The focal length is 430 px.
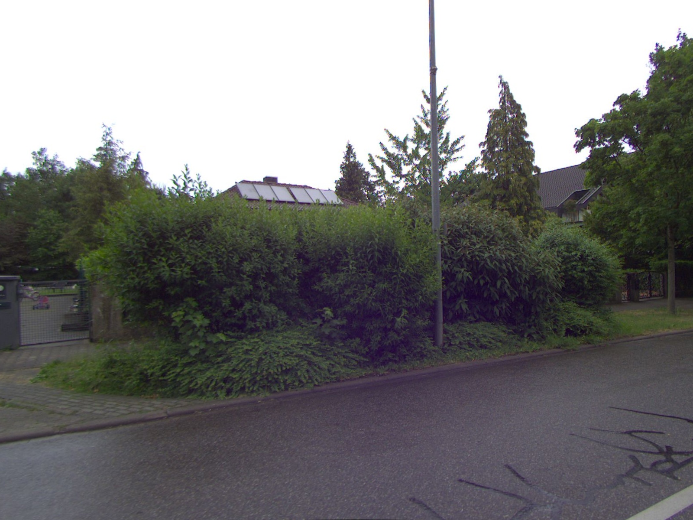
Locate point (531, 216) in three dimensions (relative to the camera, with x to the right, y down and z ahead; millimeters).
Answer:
(10149, -2302, 23103)

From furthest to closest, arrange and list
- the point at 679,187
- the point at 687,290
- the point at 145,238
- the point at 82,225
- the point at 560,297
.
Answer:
the point at 82,225 > the point at 687,290 > the point at 679,187 > the point at 560,297 > the point at 145,238

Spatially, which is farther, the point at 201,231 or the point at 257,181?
the point at 257,181

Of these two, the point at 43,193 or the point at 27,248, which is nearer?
the point at 27,248

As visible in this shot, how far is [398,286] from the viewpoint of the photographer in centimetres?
675

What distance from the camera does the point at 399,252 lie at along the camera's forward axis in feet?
23.4

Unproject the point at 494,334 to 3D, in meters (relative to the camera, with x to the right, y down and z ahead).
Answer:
(2.93, 1.41, 8.31)

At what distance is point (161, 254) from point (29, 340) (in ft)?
14.6

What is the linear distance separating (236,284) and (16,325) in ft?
16.6

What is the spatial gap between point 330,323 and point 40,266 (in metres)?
45.9

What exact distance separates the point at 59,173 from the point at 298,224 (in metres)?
51.5

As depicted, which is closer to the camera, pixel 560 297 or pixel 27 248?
pixel 560 297

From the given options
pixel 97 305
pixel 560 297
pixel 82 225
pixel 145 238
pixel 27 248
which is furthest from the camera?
pixel 27 248

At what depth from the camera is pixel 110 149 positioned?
100ft

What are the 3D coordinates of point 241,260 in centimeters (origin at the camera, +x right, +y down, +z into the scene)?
(-165, 0, 674)

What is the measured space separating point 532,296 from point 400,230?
3.67 meters

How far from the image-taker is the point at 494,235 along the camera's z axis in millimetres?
8739

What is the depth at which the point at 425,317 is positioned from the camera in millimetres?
7555

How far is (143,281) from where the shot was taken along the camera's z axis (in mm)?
5936

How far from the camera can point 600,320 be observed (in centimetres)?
983

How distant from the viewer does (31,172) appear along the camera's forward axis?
170 feet

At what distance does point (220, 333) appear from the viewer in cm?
620

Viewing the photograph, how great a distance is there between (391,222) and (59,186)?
5201 centimetres
